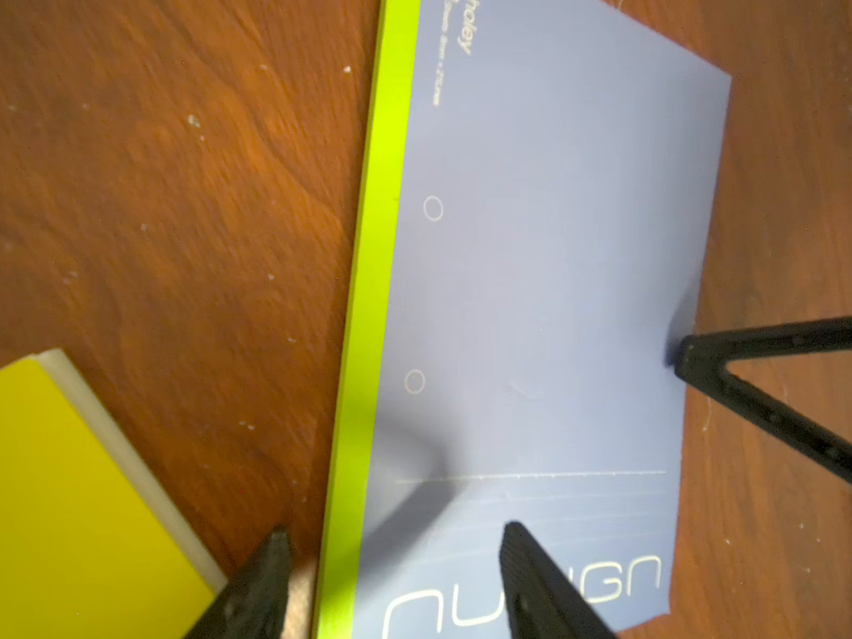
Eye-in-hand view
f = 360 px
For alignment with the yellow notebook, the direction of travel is left.
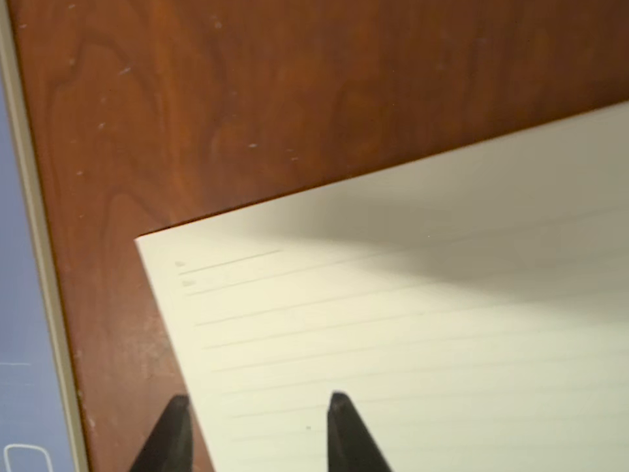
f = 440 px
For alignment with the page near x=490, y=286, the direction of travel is right.
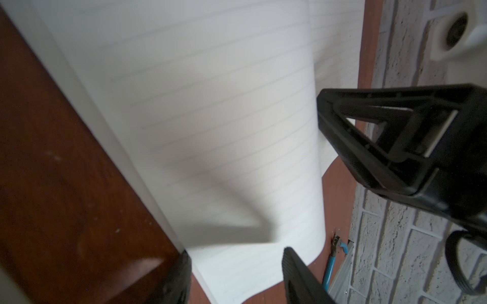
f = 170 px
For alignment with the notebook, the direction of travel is left.
